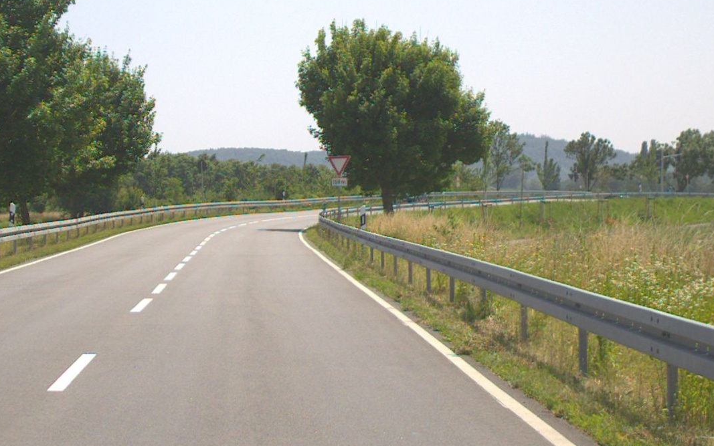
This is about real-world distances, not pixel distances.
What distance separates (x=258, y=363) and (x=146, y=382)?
241cm

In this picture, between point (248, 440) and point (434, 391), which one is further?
point (434, 391)

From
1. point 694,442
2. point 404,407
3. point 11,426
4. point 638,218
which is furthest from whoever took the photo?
point 638,218

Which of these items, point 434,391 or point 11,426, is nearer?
point 11,426

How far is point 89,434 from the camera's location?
14.3 metres

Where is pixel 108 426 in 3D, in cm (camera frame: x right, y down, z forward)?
(-162, 132, 1495)

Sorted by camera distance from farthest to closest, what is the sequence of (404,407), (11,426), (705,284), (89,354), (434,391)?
(705,284) > (89,354) > (434,391) > (404,407) > (11,426)

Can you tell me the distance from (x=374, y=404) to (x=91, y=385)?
8.18 feet

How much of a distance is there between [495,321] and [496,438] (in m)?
11.6

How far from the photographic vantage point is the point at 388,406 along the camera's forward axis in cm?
1634

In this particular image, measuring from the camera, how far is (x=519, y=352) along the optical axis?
21.0 metres

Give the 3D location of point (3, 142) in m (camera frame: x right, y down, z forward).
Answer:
(-11.14, -2.53, 71.94)

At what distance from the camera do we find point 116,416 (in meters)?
15.5

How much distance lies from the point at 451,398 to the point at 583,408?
4.52 feet

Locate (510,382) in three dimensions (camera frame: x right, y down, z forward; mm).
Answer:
(1229, 1267, 18407)

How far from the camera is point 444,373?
62.9ft

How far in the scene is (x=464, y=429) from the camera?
48.8ft

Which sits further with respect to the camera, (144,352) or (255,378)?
(144,352)

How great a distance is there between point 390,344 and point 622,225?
35.2 feet

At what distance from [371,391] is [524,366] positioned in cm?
229

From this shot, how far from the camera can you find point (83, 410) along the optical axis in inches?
627

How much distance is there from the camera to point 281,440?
1414cm

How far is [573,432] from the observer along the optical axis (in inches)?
581
